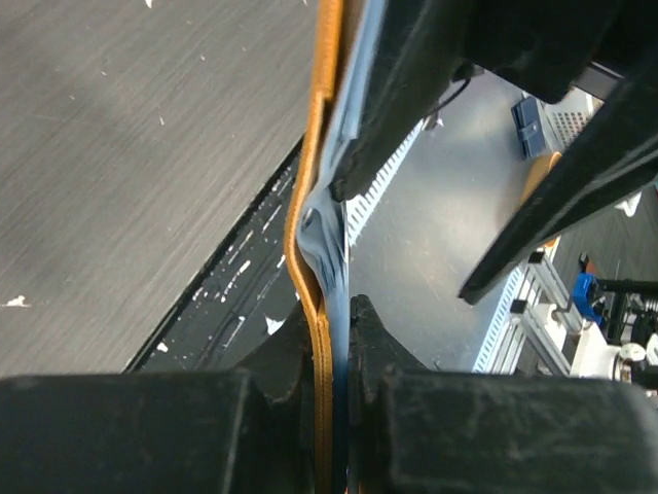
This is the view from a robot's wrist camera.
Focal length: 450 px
Q: What's the camera depth reading for the surface at (542,292)? Give it in mm.
A: It's about 884 mm away.
Q: i need the depth for the surface at (554,227)
Give it in mm.
A: Its depth is about 124 mm.
Q: is the surface at (199,24) nearer to camera compared to the surface at (8,281)
Reply YES or NO.
A: NO
Q: What's the depth to the surface at (257,186)? Give it in mm.
A: Close to 471 mm.
Q: I'd like to know the distance between the surface at (402,36) and the surface at (362,288). Give it in mm.
A: roughly 467 mm
Q: How far off is the surface at (362,288) from whoever took this picture? Give it in mm.
A: It's 562 mm away.
Q: depth from camera for the surface at (402,36)
Give it in mm.
A: Depth: 108 mm.
